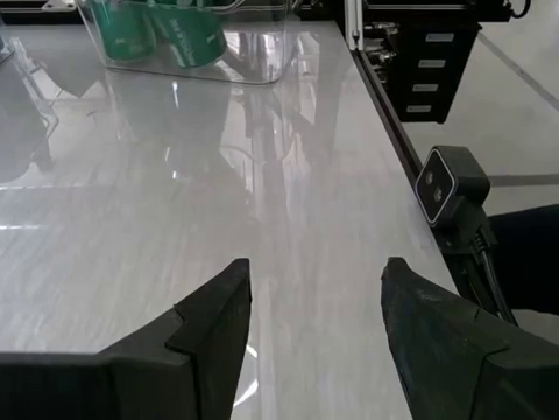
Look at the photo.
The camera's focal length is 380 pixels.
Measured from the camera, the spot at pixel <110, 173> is 0.334 m away.
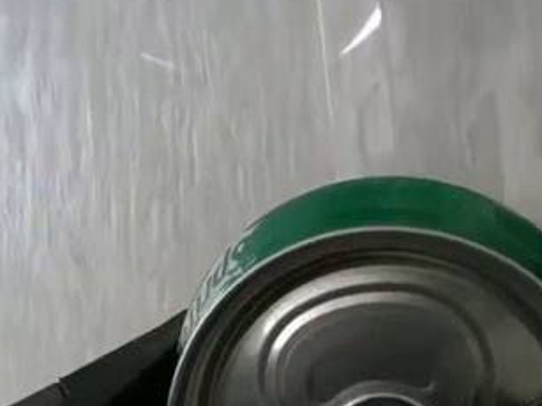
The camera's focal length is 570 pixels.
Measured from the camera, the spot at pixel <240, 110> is 0.210 m away.
